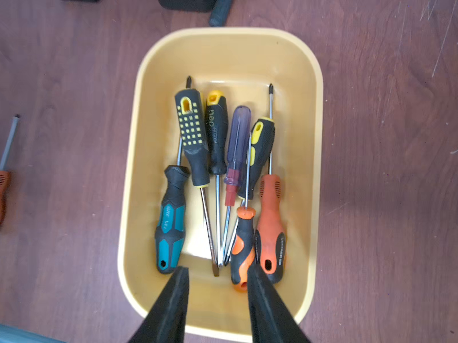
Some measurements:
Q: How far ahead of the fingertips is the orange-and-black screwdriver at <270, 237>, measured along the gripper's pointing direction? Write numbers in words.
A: eight centimetres
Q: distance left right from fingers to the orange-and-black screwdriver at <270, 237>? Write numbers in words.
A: five centimetres to the right
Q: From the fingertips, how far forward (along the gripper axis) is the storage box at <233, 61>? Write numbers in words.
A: seventeen centimetres
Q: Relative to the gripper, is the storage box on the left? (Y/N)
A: N
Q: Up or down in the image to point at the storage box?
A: up
